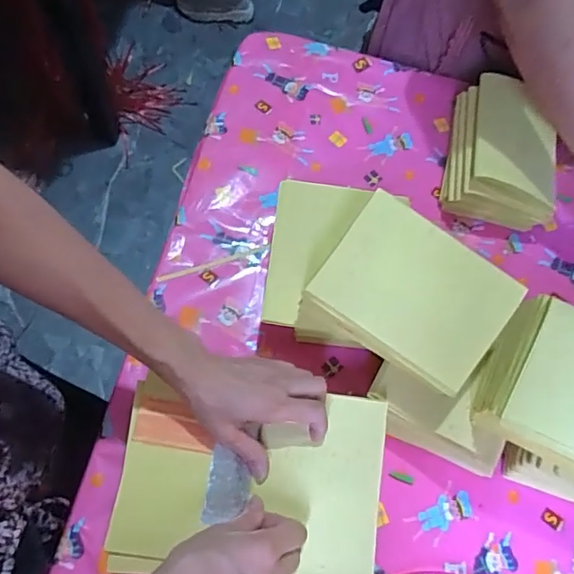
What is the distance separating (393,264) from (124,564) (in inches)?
13.58

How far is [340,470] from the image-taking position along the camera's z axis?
19.12 inches

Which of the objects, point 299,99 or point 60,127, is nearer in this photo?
point 299,99

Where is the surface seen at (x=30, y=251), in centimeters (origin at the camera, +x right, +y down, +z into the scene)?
(-18.2, -2.5, 37.7)

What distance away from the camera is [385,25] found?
0.818 meters

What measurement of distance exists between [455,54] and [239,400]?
0.561 meters

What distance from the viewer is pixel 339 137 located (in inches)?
27.02

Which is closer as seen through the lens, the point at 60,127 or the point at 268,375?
the point at 268,375

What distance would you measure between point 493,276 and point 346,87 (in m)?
0.379

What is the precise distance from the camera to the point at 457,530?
544 millimetres

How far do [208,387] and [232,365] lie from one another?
3.7cm

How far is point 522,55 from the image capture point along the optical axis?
548 millimetres

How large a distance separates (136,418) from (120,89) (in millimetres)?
1291

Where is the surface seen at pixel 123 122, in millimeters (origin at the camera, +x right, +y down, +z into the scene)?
(-473, -476, 1527)

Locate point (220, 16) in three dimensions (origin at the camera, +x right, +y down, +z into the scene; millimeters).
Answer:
(-210, -859, 1671)

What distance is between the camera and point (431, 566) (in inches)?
20.84

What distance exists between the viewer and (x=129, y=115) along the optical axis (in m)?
1.533

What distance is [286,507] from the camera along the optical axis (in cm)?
47.6

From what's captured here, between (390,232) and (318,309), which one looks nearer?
(390,232)

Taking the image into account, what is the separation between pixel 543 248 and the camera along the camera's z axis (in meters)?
0.663

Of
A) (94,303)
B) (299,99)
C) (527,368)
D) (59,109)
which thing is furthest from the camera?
(59,109)

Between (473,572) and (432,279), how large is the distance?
1.022 feet

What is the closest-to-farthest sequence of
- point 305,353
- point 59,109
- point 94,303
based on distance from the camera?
1. point 94,303
2. point 305,353
3. point 59,109
